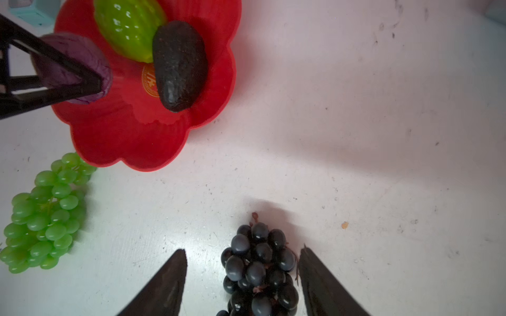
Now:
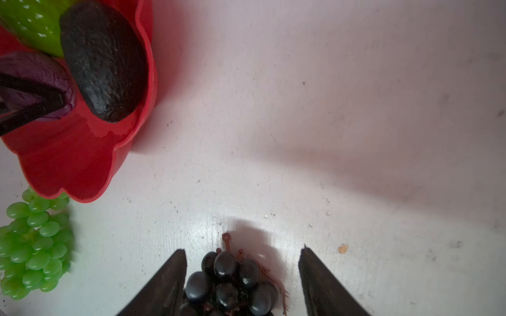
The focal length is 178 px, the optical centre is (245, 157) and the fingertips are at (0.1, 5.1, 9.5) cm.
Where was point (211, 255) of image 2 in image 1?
[245, 227]
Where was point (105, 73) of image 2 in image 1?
[186, 73]
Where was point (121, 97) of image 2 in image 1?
[189, 94]
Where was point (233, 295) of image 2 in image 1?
[268, 252]
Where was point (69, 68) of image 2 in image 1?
[154, 64]
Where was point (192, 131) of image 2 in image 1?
[236, 130]
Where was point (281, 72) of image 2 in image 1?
[311, 98]
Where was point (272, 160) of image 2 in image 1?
[299, 157]
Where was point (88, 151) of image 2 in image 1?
[135, 132]
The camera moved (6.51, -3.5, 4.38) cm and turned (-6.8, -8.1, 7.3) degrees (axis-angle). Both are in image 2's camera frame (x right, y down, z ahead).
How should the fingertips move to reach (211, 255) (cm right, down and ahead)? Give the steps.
Match in image 1: (245, 227)
Lens distortion: small
Without the rotation = (245, 227) rotated by (6.8, 8.1, -7.3) degrees = (277, 202)
Shift in x = 277 − 211 = 66 px
Pixels from centre = 277 − 245 = 32 px
Depth = (focal length × move right − pixels from centre × move ahead) / shift = (178 × 6.51 − 32 × 4.38) / 66 = (1158.78 − 140.16) / 66 = 1018.62 / 66 = 15.4 cm
Right of the camera ≈ -3.0 cm
Down from the camera ≈ 7.9 cm
Offset = (right, down, depth) − fingertips = (-3.0, 7.9, 15.4) − (0.1, 5.1, 9.5) = (-3.1, 2.8, 5.9) cm
Between the fingers? no
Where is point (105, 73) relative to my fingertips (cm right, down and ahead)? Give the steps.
Match in image 1: (186, 73)
Lens distortion: small
Without the rotation = (186, 73) rotated by (6.8, 8.1, -7.3) degrees = (198, 57)
Shift in x = 198 − 105 = 93 px
Pixels from centre = 198 − 245 = -47 px
Depth = (focal length × move right − pixels from centre × move ahead) / shift = (178 × 6.51 − (-47) × 4.38) / 93 = (1158.78 − (-205.86)) / 93 = 1364.64 / 93 = 14.7 cm
Right of the camera ≈ -11.7 cm
Down from the camera ≈ -6.6 cm
Offset = (right, down, depth) − fingertips = (-11.7, -6.6, 14.7) − (0.1, 5.1, 9.5) = (-11.8, -11.7, 5.2) cm
Between the fingers? no
